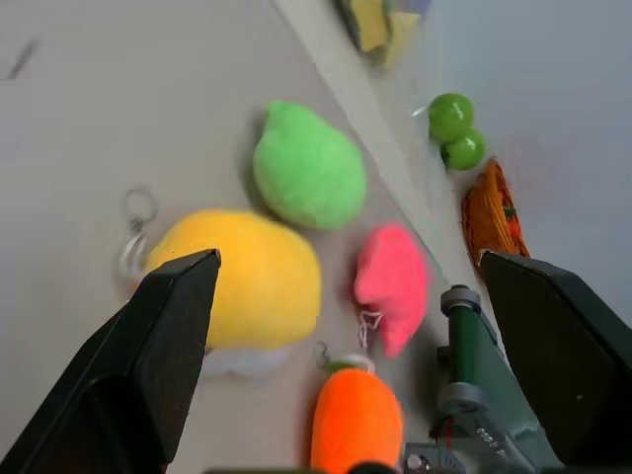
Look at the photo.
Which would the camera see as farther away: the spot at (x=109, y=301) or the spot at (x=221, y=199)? the spot at (x=221, y=199)
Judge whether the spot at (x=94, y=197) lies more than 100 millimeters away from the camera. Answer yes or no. yes
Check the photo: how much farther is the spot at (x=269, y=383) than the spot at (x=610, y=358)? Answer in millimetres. 155 millimeters
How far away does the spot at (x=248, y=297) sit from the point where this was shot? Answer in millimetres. 167 millimeters
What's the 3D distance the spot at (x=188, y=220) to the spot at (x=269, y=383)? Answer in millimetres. 104 millimeters
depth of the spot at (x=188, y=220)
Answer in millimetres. 171 millimeters
